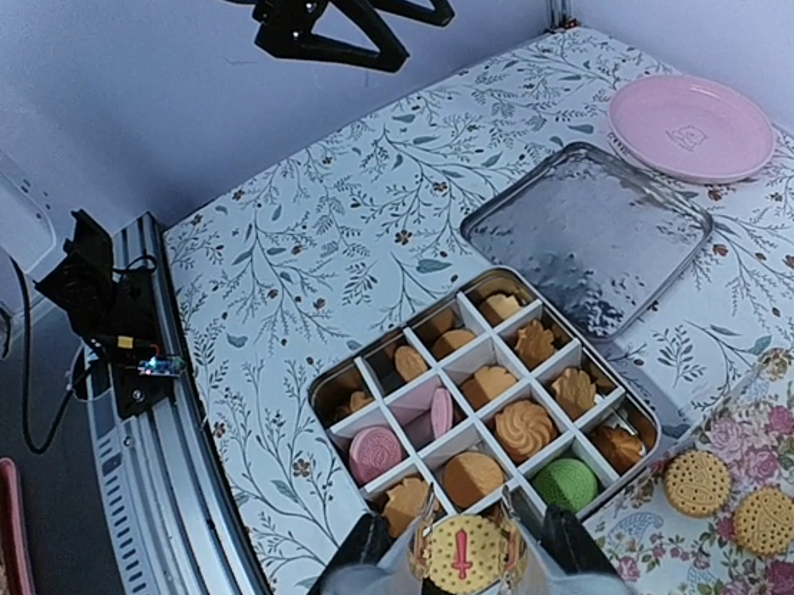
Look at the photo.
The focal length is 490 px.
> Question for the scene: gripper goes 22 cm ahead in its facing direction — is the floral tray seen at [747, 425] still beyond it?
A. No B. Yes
A.
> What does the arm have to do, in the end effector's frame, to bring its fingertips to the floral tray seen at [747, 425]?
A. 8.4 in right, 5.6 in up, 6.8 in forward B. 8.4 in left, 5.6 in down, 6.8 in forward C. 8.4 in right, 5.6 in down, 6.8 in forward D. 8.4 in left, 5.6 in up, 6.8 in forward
C.
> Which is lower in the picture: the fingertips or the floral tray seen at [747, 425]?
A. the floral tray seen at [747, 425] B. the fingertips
B.
